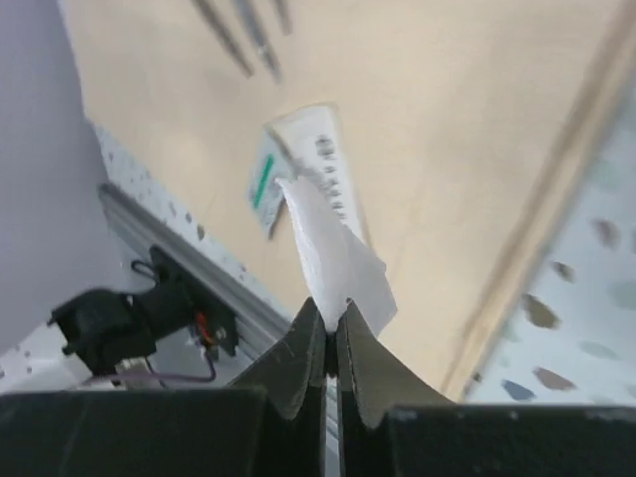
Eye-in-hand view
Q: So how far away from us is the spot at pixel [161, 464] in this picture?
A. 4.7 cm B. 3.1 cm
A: B
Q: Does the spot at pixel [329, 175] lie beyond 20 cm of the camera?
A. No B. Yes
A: B
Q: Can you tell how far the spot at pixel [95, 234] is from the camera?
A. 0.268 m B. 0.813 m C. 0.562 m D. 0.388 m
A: B
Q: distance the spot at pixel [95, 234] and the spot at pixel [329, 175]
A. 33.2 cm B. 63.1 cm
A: B
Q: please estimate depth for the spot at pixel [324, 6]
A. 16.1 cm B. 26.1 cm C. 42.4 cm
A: B
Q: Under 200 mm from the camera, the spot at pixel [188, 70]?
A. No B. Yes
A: A
